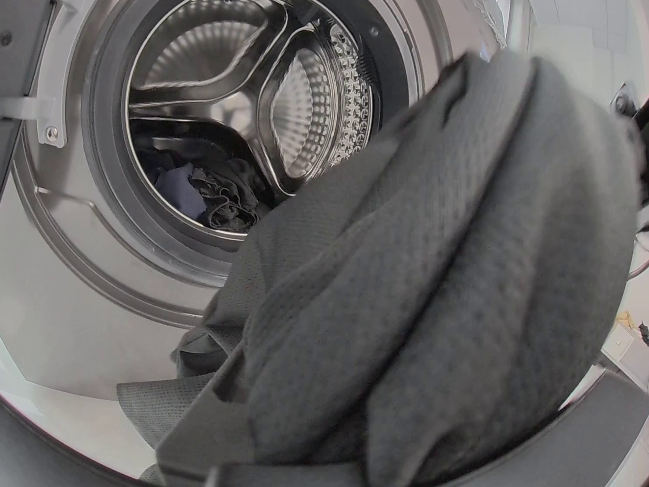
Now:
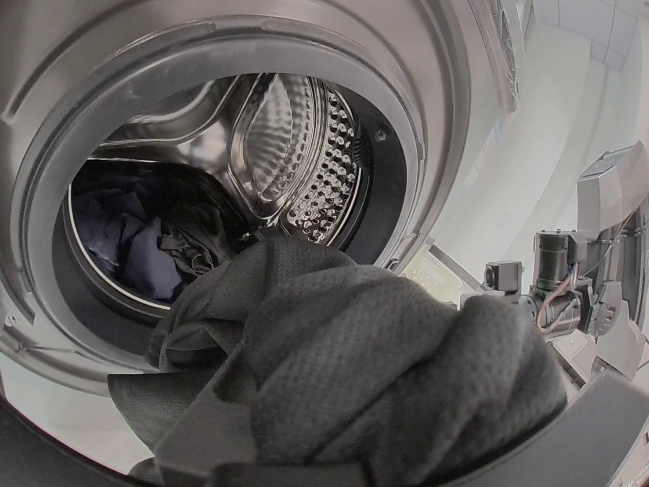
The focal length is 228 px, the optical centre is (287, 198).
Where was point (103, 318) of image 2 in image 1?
[131, 182]
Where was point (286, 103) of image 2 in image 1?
[303, 82]
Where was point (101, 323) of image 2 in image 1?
[128, 180]
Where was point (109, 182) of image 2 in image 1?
[149, 141]
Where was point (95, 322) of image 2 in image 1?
[124, 171]
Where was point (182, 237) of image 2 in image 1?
[212, 177]
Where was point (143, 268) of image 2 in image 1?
[173, 191]
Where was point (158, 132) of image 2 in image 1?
[197, 95]
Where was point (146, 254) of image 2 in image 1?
[177, 183]
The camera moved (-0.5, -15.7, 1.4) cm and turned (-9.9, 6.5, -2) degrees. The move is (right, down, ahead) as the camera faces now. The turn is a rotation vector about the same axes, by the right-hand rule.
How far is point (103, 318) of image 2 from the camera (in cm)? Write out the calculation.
Same point in image 1: (131, 182)
Lens distortion: too large to triangulate
Depth by eye ≈ 15.1 cm
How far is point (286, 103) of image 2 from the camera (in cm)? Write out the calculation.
Same point in image 1: (303, 82)
Lens distortion: too large to triangulate
Depth by eye ≈ 40.9 cm
